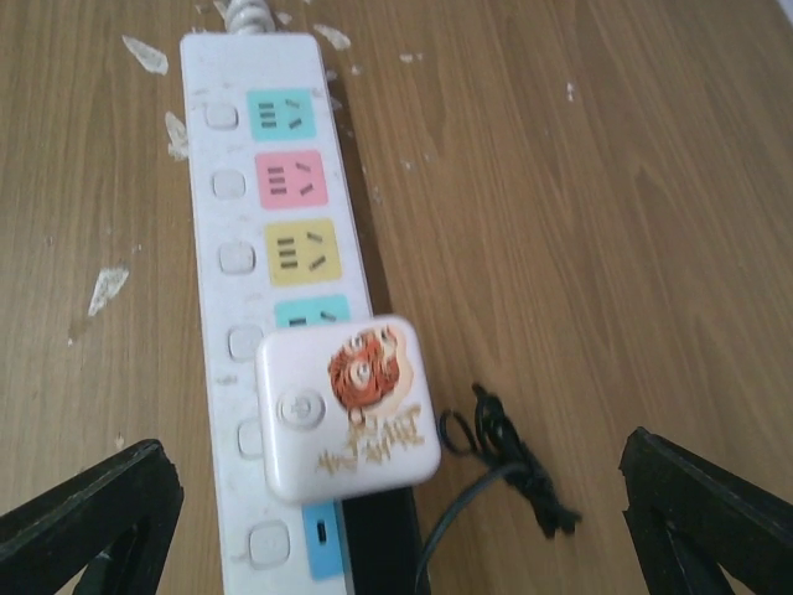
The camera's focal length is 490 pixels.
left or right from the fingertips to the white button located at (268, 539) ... left
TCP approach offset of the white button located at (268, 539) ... 5.7 centimeters
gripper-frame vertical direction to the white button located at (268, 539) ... down
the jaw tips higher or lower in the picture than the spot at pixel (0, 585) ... higher
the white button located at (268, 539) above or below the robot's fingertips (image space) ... below
